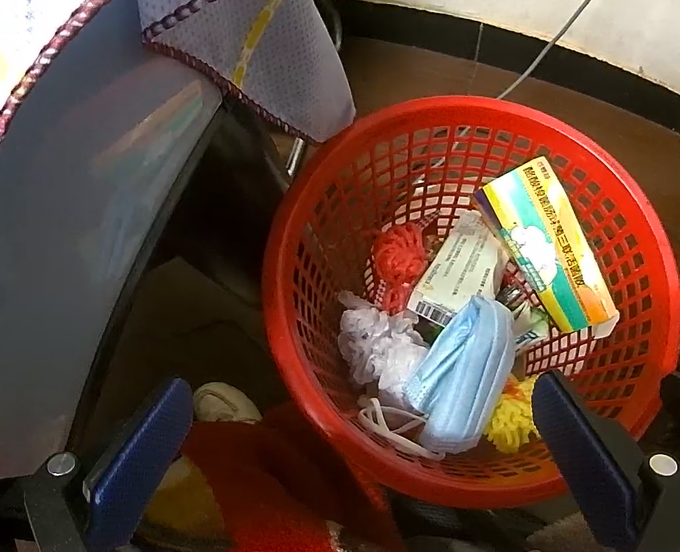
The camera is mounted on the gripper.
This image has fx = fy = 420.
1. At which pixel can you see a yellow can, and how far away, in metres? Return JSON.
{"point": null, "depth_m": null}
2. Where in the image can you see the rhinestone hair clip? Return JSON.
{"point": null}
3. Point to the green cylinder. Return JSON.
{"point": null}
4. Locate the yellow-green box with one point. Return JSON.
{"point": [549, 245]}
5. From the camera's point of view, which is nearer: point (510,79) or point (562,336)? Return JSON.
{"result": "point (562,336)"}
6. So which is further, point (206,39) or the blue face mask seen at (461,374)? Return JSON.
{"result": "blue face mask seen at (461,374)"}
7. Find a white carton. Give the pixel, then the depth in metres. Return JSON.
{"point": [454, 272], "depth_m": 0.23}
